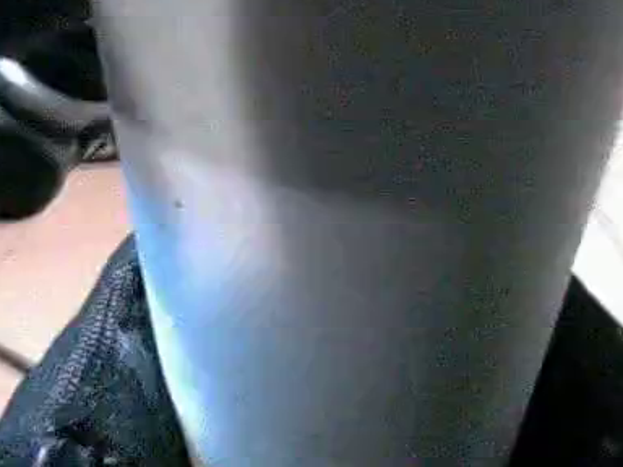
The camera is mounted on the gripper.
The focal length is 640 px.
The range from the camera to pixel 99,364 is 70 mm.
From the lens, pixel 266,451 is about 69 mm away.
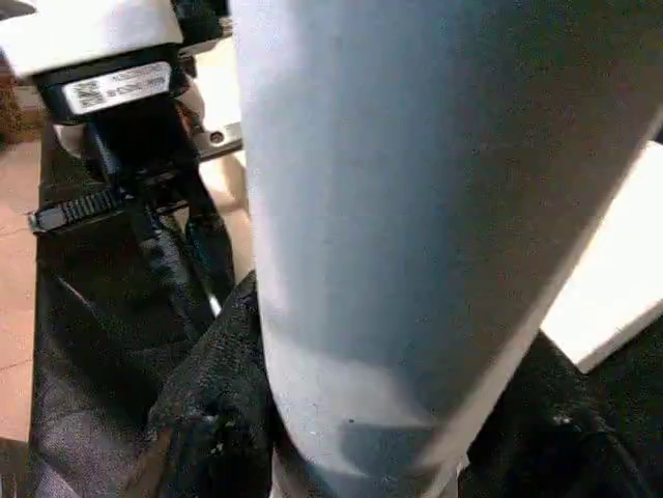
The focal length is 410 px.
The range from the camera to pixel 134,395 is 165 mm.
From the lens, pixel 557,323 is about 166 mm away.
